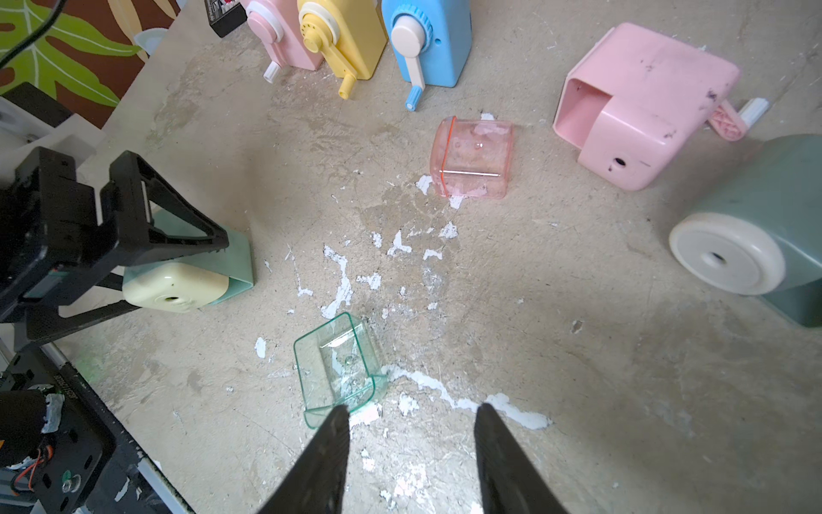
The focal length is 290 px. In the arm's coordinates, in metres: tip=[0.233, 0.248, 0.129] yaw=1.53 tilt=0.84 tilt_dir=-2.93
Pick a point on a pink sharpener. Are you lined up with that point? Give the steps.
Pink sharpener: at (646, 86)
Where the gripper would land if lowered straight down: (457, 392)
Gap right in the image ≈ 0.127 m
Gap up in the image ≈ 0.160 m
Image right, in the arm's axes = (cos(yaw), sin(yaw)) = (cos(1.53), sin(1.53)) = (0.041, 0.999)
Image up, in the arm's axes = (-sin(yaw), cos(yaw)) = (-0.999, 0.041)
Move = gap right · image right + gap up · image up = 0.127 · (0.041, 0.999) + 0.160 · (-0.999, 0.041) = (-0.155, 0.133) m
Goal = tip + move = (0.233, 0.248) + (-0.155, 0.133) = (0.078, 0.381) m
Distance to move = √((-0.155)² + 0.133²) = 0.204 m
Lined up (within 0.02 m)? 0.204 ≥ 0.02, so no
